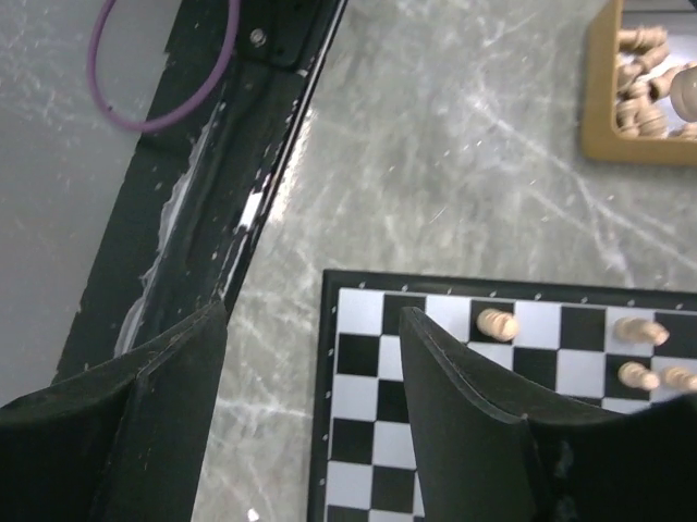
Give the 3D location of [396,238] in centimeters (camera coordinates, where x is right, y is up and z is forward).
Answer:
(3.8, 1.7, 37.2)

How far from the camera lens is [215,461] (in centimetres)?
37.4

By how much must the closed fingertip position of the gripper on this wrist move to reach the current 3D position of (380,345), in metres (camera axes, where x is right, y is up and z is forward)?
(0.036, -0.045, 0.204)

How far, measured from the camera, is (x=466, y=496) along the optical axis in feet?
0.252

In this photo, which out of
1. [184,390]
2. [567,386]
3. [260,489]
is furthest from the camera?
[260,489]

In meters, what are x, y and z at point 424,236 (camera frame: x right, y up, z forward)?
(0.058, 0.019, 0.371)

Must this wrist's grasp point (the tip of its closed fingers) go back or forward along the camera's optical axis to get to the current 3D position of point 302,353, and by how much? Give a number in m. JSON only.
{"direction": "forward", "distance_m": 0.224}

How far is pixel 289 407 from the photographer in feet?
1.220

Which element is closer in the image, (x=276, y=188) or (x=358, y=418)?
(x=358, y=418)

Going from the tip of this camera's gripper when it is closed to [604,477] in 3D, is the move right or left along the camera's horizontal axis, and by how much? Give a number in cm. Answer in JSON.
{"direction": "right", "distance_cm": 3.6}

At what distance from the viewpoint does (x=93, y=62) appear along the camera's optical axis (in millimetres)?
396

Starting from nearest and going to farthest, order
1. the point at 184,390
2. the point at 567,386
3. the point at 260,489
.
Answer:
1. the point at 184,390
2. the point at 567,386
3. the point at 260,489

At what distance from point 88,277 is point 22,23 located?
240mm

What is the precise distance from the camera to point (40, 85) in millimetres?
401

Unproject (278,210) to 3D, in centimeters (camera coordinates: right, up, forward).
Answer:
(-5.7, 4.1, 38.2)

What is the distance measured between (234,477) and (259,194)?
229mm

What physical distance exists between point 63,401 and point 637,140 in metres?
0.351

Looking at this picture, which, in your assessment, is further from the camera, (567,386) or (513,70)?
(513,70)

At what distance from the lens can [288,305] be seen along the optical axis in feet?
1.235

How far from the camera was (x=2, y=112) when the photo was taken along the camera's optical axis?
0.403m

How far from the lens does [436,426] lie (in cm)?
9.7

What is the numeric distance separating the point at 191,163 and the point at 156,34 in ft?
0.392

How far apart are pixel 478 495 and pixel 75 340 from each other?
1.314ft

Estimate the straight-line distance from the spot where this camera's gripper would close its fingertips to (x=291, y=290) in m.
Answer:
0.231

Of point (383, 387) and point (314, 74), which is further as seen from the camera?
point (314, 74)

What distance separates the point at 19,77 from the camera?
403 mm

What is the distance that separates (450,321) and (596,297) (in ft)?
0.341
